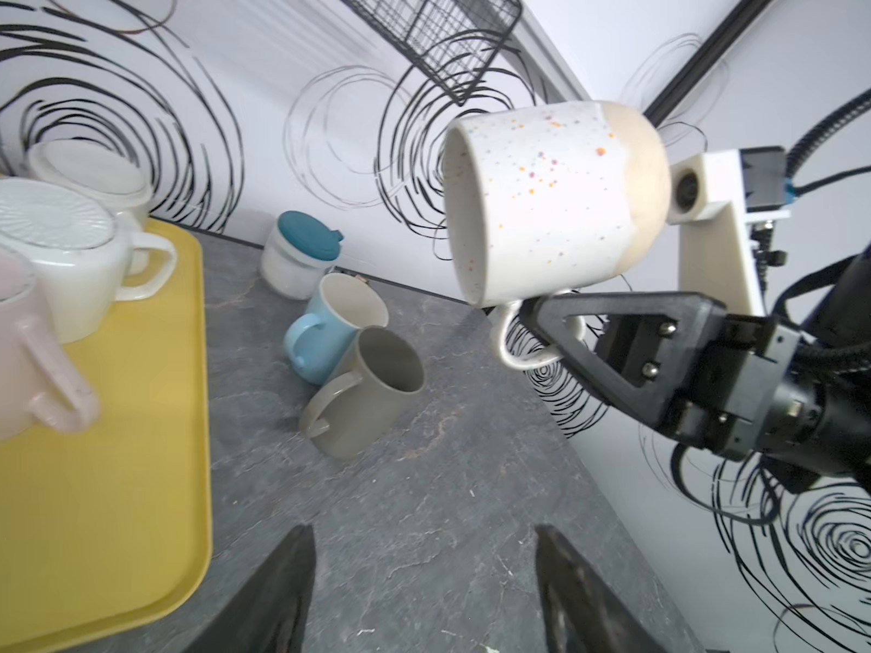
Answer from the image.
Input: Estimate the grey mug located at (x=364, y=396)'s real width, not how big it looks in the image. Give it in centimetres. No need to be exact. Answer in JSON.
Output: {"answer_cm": 7}
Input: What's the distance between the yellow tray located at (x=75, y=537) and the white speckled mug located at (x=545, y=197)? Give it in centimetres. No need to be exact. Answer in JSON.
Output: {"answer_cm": 33}
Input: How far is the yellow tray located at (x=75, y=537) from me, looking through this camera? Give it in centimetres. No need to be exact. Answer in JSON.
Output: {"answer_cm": 23}
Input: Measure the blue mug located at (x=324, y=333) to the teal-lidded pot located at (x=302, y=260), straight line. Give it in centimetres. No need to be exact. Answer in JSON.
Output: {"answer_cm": 13}
